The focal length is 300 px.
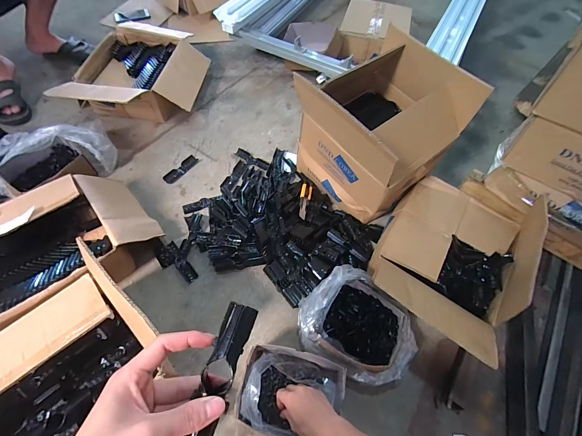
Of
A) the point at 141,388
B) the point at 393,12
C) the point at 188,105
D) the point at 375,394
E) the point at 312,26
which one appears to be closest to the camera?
the point at 141,388

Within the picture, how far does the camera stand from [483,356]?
550mm

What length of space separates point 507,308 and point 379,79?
0.66 m

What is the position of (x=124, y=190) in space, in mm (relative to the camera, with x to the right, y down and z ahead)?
(-480, -78, 877)

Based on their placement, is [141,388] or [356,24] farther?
[356,24]

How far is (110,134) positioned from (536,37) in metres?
1.89

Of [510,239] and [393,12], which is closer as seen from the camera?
[510,239]

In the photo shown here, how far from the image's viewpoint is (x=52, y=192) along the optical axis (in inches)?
29.18

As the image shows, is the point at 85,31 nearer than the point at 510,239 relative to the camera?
No

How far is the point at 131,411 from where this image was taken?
0.24 meters

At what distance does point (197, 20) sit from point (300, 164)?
101.2 cm

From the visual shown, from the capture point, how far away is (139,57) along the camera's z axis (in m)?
1.13

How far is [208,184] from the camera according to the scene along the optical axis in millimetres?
970

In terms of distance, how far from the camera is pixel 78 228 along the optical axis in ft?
2.63

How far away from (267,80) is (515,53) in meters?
1.17

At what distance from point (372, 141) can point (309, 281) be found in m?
0.38

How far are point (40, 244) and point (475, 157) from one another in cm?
134.4

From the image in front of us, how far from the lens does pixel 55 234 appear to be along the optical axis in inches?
30.64

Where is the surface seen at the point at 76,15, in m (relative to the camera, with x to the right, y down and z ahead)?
(-1.009, -0.952, 1.431)

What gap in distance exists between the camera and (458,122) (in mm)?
747

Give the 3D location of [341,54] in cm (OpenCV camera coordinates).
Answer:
(20.8, -67.1, 124.5)

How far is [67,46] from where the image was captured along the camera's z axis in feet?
3.94

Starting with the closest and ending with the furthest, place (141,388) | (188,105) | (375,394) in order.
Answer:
(141,388)
(375,394)
(188,105)
